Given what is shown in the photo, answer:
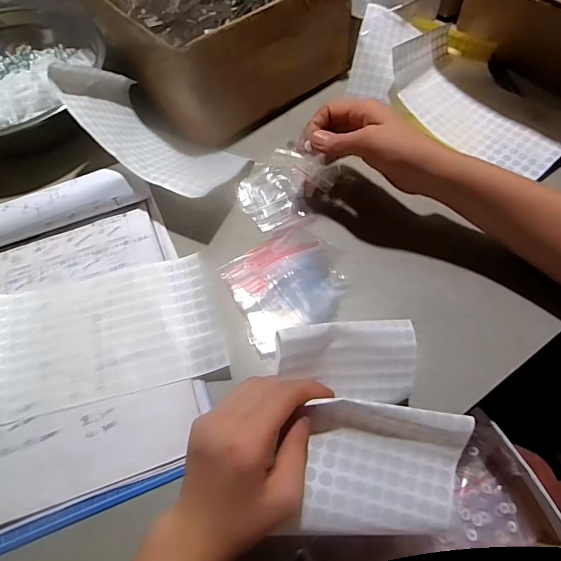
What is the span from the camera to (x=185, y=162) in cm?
46.6

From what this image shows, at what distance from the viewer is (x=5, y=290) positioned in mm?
401

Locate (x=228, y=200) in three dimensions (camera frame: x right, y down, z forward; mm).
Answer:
(-59, -90, 467)

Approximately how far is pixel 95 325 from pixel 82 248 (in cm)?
9.0

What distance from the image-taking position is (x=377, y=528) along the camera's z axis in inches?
11.28

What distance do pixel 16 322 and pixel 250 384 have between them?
0.830 ft

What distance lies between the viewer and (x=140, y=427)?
34.1cm

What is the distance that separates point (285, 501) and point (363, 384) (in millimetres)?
109

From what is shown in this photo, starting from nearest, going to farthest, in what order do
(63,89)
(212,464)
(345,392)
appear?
1. (212,464)
2. (345,392)
3. (63,89)

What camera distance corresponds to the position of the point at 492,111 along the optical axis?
1.687ft

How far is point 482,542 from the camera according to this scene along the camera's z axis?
40.0cm

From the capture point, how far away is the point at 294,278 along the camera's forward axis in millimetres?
409

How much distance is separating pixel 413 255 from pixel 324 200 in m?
0.12

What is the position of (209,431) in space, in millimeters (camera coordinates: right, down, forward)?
(-45, 97, 264)

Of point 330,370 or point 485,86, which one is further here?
point 485,86

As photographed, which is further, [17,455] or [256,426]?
[17,455]

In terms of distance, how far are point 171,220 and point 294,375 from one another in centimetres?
24.6

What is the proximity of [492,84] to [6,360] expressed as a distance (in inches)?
25.28

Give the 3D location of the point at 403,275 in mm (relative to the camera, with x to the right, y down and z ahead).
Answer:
(124, -5, 415)

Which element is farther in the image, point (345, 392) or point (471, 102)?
point (471, 102)

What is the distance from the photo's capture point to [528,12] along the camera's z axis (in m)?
0.52

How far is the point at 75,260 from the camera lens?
1.380 ft

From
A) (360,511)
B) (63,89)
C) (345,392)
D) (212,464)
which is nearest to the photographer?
(212,464)
